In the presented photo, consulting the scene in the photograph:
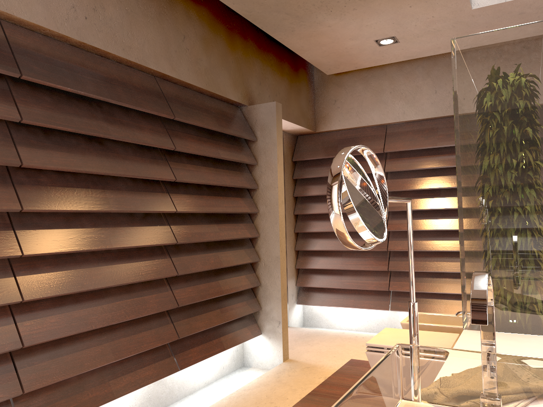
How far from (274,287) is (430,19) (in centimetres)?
229

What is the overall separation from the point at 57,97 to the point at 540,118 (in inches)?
82.8

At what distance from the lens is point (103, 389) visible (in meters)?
2.33

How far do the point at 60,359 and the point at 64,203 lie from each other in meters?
0.71

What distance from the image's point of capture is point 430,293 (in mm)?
4372

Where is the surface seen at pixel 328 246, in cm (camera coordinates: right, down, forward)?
(58, 44, 479)

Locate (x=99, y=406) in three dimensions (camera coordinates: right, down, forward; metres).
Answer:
(-0.83, 0.98, 2.27)

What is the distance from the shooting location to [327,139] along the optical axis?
4.93 m

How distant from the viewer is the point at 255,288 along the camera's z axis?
146 inches

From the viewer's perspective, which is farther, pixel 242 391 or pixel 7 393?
pixel 242 391

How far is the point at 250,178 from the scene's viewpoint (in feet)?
12.0

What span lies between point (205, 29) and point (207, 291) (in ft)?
5.95

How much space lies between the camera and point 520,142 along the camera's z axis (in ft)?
5.98

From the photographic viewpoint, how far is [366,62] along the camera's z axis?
4290mm

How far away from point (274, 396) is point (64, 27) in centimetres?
235

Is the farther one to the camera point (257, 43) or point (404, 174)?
point (404, 174)

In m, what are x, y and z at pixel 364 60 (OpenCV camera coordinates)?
(0.84, -1.29, 4.23)

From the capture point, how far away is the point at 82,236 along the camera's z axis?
7.44ft

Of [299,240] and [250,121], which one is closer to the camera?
[250,121]

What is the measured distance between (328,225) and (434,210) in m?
1.04

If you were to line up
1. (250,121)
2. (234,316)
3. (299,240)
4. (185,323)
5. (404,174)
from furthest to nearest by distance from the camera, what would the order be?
1. (299,240)
2. (404,174)
3. (250,121)
4. (234,316)
5. (185,323)

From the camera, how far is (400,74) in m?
4.54

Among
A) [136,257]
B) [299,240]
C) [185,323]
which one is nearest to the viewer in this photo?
[136,257]
